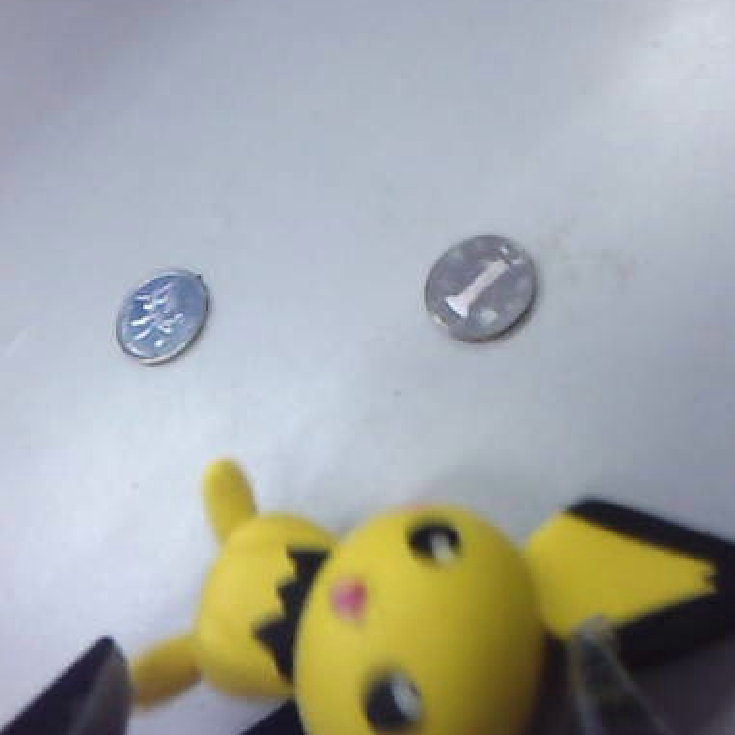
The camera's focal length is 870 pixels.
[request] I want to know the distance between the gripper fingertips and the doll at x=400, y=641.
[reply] ~0.006 meters
